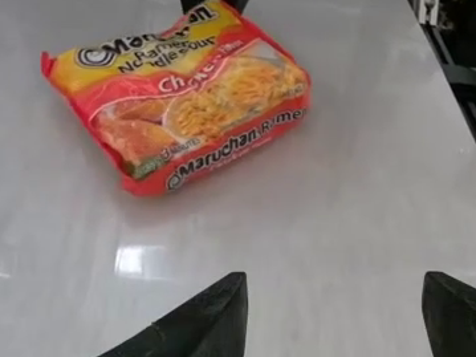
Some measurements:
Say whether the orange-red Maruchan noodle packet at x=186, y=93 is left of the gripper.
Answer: Yes
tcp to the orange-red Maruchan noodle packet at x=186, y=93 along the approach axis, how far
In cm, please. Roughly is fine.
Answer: 15 centimeters
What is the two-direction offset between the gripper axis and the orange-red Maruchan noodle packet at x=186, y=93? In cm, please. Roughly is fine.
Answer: 7 centimeters left and 4 centimeters up
